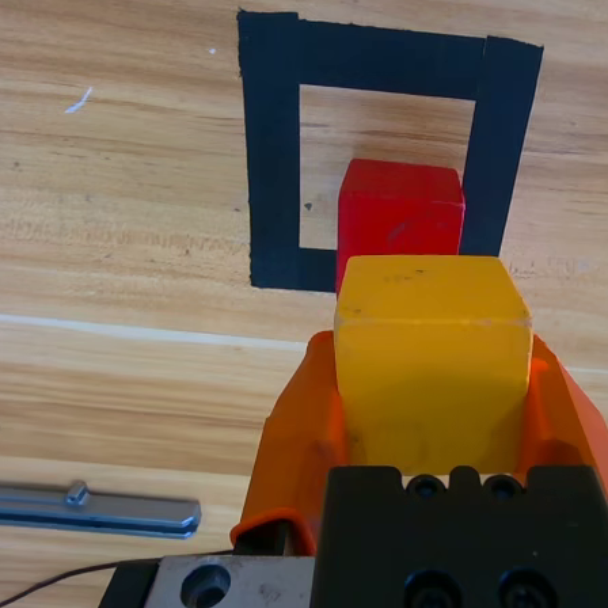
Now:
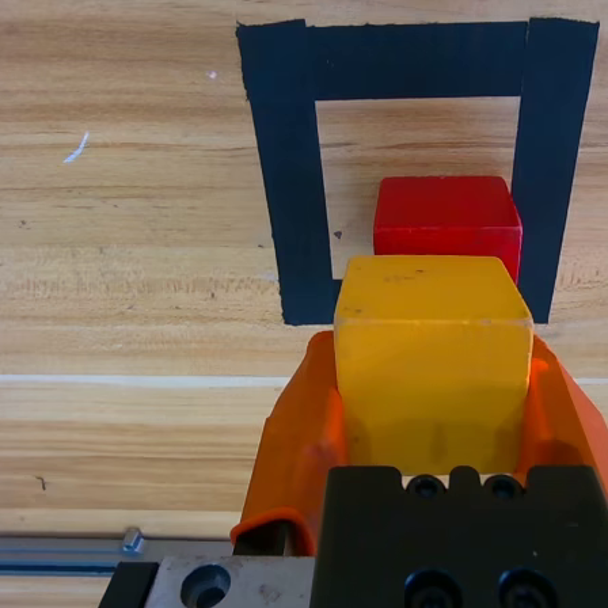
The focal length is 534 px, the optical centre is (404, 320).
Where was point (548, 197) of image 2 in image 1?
[494, 192]
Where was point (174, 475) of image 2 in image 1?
[127, 429]
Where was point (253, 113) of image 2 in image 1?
[244, 88]
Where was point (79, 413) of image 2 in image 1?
[42, 357]
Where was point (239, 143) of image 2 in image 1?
[229, 113]
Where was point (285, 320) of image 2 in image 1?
[252, 282]
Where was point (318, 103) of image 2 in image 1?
[302, 87]
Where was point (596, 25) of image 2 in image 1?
[541, 48]
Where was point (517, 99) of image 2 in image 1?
[473, 103]
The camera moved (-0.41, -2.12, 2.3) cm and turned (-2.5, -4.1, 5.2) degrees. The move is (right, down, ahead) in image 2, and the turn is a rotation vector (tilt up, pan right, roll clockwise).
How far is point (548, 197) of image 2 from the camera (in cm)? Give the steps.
Match in image 1: (494, 192)
Lens distortion: small
With the camera's turn undone = (494, 192) rotated by (2.5, 4.1, -5.2) degrees = (522, 155)
Parallax in y = 155 − 197 = -42 px
Pixels from centre = 155 − 320 = -165 px
Depth = (focal length × move down − pixels from centre × move ahead) ÷ parallax = (534 × (-2.12) − (-165) × 2.3) ÷ (-42) = (-1132.08 − (-379.5)) ÷ (-42) = -752.58 ÷ (-42) = 17.9 cm
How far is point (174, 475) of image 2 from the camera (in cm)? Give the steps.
Match in image 1: (127, 429)
Lens distortion: small
With the camera's turn undone = (127, 429) rotated by (2.5, 4.1, -5.2) degrees = (185, 424)
Parallax in y = 424 − 475 = -51 px
Pixels from centre = 424 − 320 = 104 px
Depth = (focal length × move down − pixels from centre × move ahead) ÷ parallax = (534 × (-2.12) − 104 × 2.3) ÷ (-51) = (-1132.08 − 239.2) ÷ (-51) = -1371.28 ÷ (-51) = 26.9 cm
